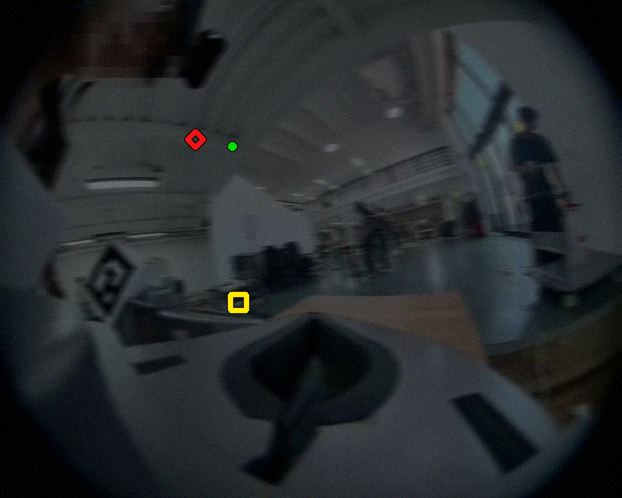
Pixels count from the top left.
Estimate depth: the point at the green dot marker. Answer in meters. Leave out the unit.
1.66
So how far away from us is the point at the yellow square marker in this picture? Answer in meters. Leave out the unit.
1.55
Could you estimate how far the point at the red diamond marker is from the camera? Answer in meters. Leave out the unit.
1.29
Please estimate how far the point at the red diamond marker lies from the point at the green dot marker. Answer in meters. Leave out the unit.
0.51
